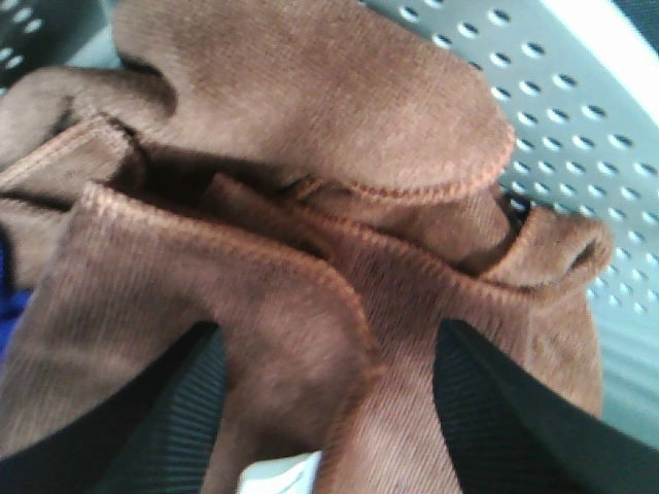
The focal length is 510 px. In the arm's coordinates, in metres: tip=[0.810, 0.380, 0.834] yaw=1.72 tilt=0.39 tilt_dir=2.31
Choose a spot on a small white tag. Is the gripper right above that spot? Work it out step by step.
Small white tag: pixel (279, 477)
Spot straight below the gripper: (324, 354)
Offset right in the picture ≈ -0.012 m
Offset up in the picture ≈ -0.025 m
Picture right, in the arm's axes = (cos(yaw), sin(yaw)) = (cos(1.72), sin(1.72)) = (-0.149, 0.989)
Picture up, in the arm's axes = (-sin(yaw), cos(yaw)) = (-0.989, -0.149)
Move = offset right · picture right + offset up · picture up = -0.012 · (-0.149, 0.989) + (-0.025) · (-0.989, -0.149) = (0.027, -0.008) m
New position = tip + move = (0.810, 0.380) + (0.027, -0.008) = (0.837, 0.372) m
Length of the move = √(0.027² + (-0.008)²) = 0.028 m
Lined up (within 0.02 m)? 0.028 ≥ 0.02, so no
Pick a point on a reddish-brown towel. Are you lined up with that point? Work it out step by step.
Reddish-brown towel: pixel (310, 206)
Spot straight below the gripper: (324, 354)
Offset right in the picture ≈ 0.006 m, ignoring height (the point only appears left of the landing spot because of the viewpoint)
Offset up in the picture ≈ 0.032 m
Picture right, in the arm's axes = (cos(yaw), sin(yaw)) = (cos(1.72), sin(1.72)) = (-0.149, 0.989)
Picture up, in the arm's axes = (-sin(yaw), cos(yaw)) = (-0.989, -0.149)
Move = offset right · picture right + offset up · picture up = 0.006 · (-0.149, 0.989) + 0.032 · (-0.989, -0.149) = (-0.033, 0.001) m
New position = tip + move = (0.810, 0.380) + (-0.033, 0.001) = (0.777, 0.381) m
Length of the move = √((-0.033)² + 0.001²) = 0.033 m
Lined up (within 0.02 m)? 0.033 ≥ 0.02, so no
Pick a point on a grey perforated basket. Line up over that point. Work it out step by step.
Grey perforated basket: pixel (577, 154)
Spot straight below the gripper: (324, 354)
Offset right in the picture ≈ 0.064 m
Offset up in the picture ≈ 0.048 m
Picture right, in the arm's axes = (cos(yaw), sin(yaw)) = (cos(1.72), sin(1.72)) = (-0.149, 0.989)
Picture up, in the arm's axes = (-sin(yaw), cos(yaw)) = (-0.989, -0.149)
Move = offset right · picture right + offset up · picture up = 0.064 · (-0.149, 0.989) + 0.048 · (-0.989, -0.149) = (-0.057, 0.056) m
New position = tip + move = (0.810, 0.380) + (-0.057, 0.056) = (0.753, 0.436) m
Length of the move = √((-0.057)² + 0.056²) = 0.080 m
Already lined up (within 0.02 m)? 0.080 ≥ 0.02, so no
